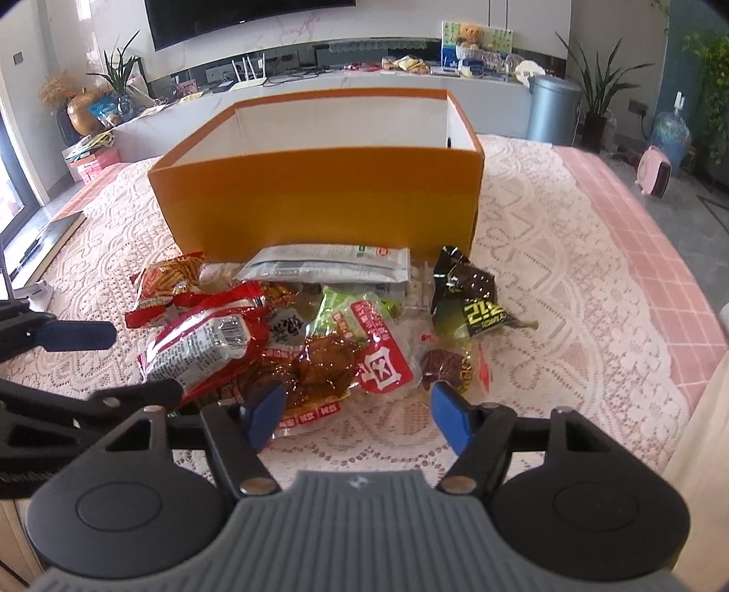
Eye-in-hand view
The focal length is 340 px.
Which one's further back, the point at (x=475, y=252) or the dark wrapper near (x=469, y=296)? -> the point at (x=475, y=252)
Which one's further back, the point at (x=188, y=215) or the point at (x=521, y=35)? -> the point at (x=521, y=35)
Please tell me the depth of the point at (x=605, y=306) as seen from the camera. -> 26.8 cm
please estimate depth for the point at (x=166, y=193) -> 27.2 cm
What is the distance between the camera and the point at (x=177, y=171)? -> 25.4 cm
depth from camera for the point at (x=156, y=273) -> 26.3 cm
